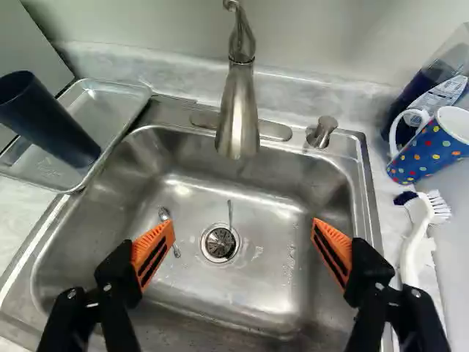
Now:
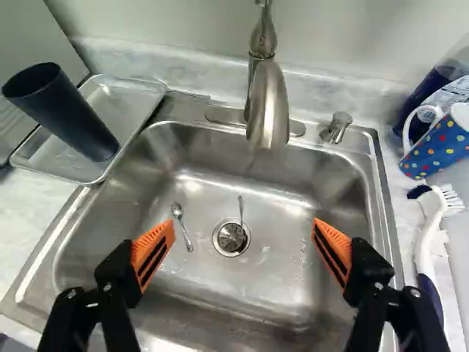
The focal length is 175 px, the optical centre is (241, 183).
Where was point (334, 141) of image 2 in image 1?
[319, 146]
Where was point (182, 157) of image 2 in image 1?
[169, 161]
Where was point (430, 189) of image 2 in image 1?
[416, 195]
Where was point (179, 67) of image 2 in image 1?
[164, 71]
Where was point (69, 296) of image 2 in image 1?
on the gripper
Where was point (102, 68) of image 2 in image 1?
[87, 72]
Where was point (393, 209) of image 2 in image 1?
[379, 215]
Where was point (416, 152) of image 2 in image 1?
[403, 157]
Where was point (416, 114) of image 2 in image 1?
[403, 118]
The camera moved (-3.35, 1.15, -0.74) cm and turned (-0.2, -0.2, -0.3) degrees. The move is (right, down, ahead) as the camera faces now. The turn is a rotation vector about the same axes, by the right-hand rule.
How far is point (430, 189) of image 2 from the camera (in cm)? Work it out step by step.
Match in image 1: (416, 195)
Lens distortion: too large to triangulate
Depth ~ 31.7 cm
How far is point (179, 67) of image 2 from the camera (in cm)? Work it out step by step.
Match in image 1: (164, 71)
Lens distortion: small
With the camera's turn undone = (164, 71) rotated by (0.2, 0.2, 0.3) degrees = (165, 70)
Disparity in x = 165 - 179 = -14 px
Pixels from centre = 165 - 241 = -76 px
Depth = (focal length * move right - pixels from centre * move ahead) / disparity = (175 * (-3.35) - (-76) * (-0.74)) / (-14) = (-586.25 - 56.24) / (-14) = -642.49 / (-14) = 45.9 cm
